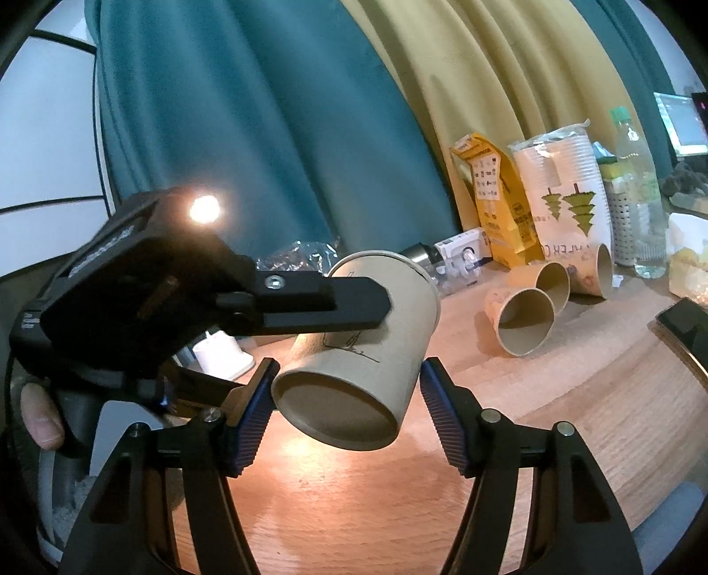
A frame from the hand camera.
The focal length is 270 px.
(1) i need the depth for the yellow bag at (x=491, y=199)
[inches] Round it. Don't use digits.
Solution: seventeen inches
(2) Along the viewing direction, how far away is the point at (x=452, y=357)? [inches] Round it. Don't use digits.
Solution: twelve inches
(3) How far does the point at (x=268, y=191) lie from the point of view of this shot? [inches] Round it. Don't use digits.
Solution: twenty-three inches
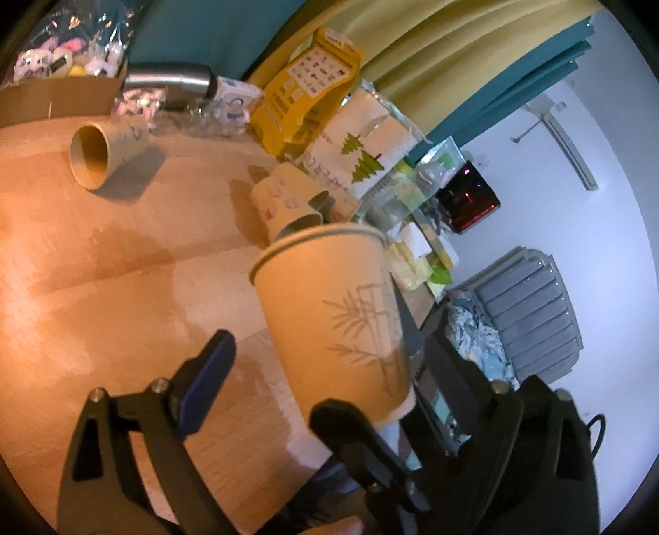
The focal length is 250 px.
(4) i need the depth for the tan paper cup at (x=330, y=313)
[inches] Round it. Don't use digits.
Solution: four inches
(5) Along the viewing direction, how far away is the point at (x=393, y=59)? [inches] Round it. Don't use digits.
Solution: nineteen inches
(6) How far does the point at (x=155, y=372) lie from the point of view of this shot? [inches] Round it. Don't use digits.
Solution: six inches
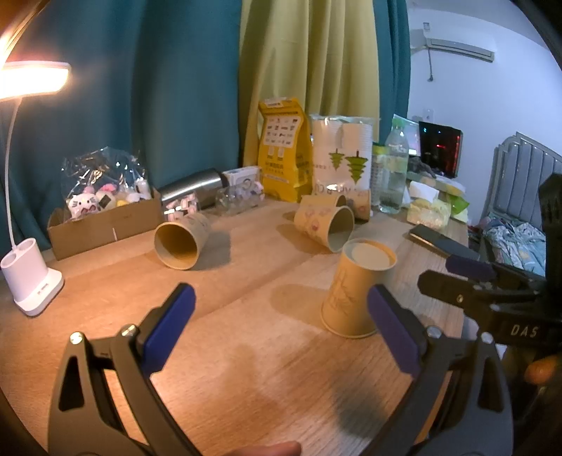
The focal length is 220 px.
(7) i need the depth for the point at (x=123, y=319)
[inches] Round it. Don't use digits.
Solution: seven inches
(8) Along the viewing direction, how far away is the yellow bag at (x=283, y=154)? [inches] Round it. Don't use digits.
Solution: twenty inches
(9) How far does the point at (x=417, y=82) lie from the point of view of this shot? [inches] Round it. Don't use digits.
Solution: fifty-nine inches
